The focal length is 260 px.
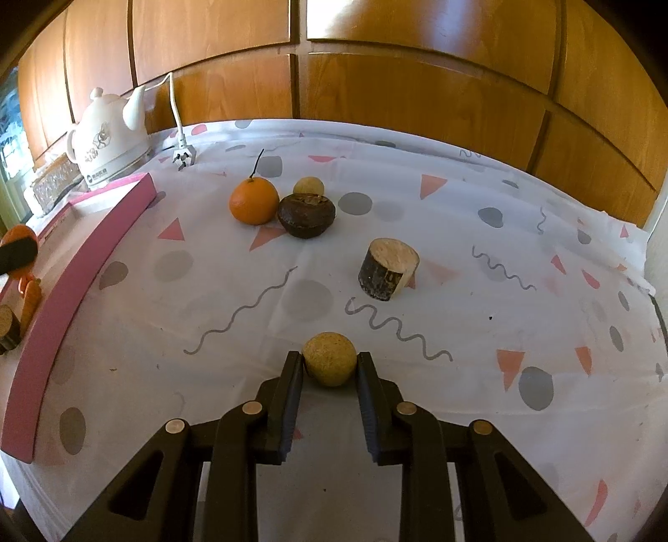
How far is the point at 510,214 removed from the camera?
206 millimetres

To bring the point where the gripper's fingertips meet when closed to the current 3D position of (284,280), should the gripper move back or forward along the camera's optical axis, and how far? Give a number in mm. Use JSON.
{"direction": "forward", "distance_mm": 32}

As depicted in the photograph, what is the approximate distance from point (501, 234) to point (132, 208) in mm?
361

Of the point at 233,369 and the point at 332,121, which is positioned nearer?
the point at 233,369

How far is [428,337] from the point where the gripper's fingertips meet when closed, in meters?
0.06

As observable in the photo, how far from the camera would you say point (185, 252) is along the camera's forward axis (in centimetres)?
17.1

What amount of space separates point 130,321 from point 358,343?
143 mm

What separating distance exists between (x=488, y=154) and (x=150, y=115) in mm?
646

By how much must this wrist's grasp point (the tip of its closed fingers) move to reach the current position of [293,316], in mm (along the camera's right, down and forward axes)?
(-21, -22, 15)

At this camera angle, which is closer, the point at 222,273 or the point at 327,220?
the point at 222,273

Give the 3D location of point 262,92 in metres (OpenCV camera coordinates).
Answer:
(-0.104, -0.318, 0.311)

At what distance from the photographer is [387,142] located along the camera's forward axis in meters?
0.32

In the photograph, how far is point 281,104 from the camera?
0.32 m

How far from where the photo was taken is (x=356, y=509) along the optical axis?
78mm

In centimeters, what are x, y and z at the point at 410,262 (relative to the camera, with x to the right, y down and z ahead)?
(4.9, -1.7, 14.6)

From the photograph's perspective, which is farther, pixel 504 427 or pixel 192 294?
pixel 192 294

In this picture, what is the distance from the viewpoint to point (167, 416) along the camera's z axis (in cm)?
9.7

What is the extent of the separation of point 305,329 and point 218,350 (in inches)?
1.94

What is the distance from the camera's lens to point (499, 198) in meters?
0.20

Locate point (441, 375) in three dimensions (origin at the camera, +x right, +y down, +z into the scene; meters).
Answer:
(0.060, 0.045, 0.121)

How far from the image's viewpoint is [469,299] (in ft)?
0.51

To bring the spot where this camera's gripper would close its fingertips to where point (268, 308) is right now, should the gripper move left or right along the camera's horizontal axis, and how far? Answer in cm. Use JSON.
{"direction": "left", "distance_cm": 3.6}

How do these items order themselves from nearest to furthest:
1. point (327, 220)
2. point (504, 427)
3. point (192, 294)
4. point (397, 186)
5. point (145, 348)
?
point (504, 427) → point (145, 348) → point (192, 294) → point (327, 220) → point (397, 186)

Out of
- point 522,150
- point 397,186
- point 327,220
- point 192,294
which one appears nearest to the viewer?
point 192,294

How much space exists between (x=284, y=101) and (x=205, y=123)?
0.464 ft

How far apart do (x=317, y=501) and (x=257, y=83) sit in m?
0.49

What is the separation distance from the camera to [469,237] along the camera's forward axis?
19.8cm
